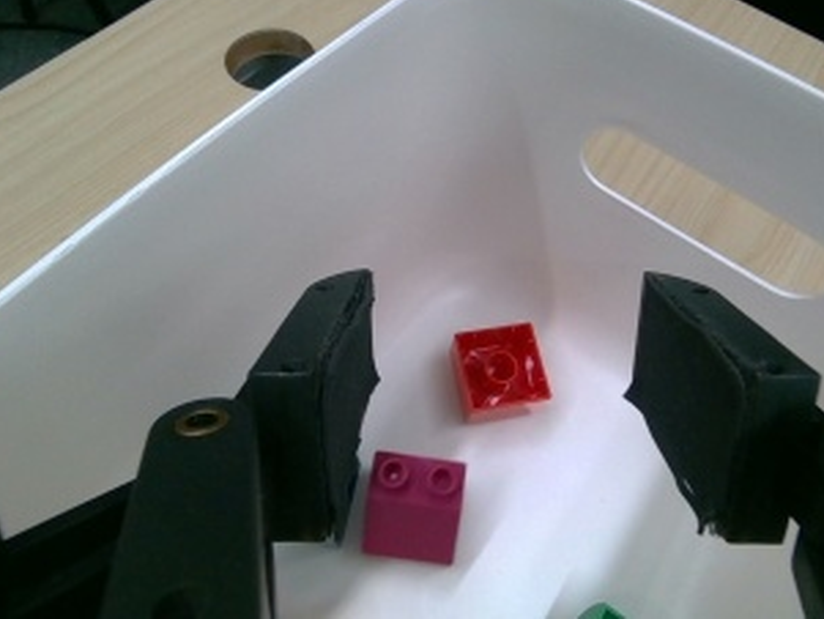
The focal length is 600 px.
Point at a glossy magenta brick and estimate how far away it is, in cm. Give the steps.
Position in the image: (414, 483)
Endpoints: (407, 556), (420, 458)
Span in pixels = √((420 − 407)² + (556 − 458)²) = 99 px
Physical span ≈ 3.3 cm
Distance from the camera = focal length × physical span ÷ span in pixels = 600 × 3.3 ÷ 99 = 20.0 cm
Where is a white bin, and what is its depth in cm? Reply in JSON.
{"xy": [395, 165], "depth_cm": 17.9}
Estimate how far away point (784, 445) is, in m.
0.074
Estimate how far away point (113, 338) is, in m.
0.119
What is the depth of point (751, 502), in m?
0.077
